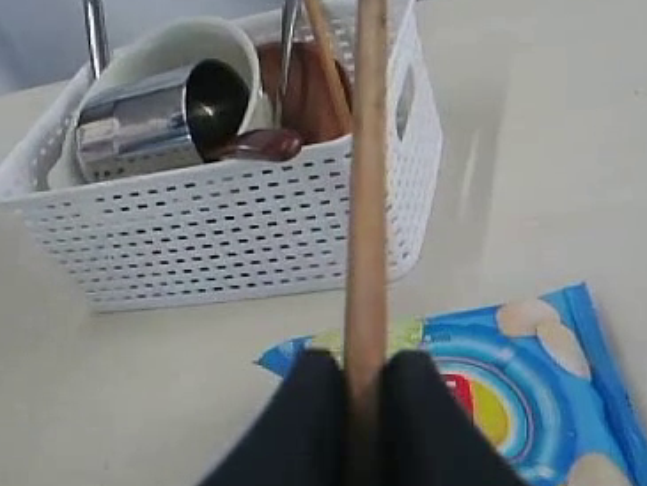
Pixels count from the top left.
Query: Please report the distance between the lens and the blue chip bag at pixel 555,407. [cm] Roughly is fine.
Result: The image puts the blue chip bag at pixel 555,407 at a depth of 31 centimetres.
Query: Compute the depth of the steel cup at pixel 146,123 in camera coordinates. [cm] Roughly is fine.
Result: The steel cup at pixel 146,123 sits 44 centimetres from the camera.
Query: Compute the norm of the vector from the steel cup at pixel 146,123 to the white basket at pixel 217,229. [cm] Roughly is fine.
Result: Taking depth into account, the steel cup at pixel 146,123 and the white basket at pixel 217,229 are 7 centimetres apart.
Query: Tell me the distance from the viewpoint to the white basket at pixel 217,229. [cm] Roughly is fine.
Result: In camera coordinates, the white basket at pixel 217,229 has a depth of 42 centimetres.
